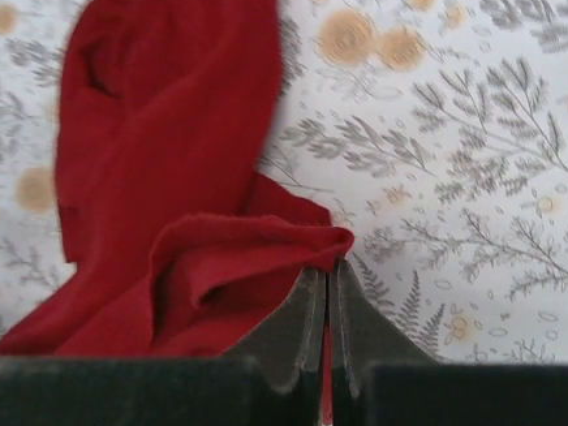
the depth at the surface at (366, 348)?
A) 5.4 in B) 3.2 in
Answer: B) 3.2 in
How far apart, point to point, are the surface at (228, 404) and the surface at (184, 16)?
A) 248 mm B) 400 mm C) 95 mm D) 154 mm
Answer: B) 400 mm
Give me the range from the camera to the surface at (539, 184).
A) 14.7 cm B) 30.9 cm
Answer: B) 30.9 cm
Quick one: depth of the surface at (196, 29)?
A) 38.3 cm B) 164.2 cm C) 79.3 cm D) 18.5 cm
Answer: A) 38.3 cm
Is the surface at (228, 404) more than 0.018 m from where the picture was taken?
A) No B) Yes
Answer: B) Yes
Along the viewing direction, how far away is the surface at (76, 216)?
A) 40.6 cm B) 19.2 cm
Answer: A) 40.6 cm
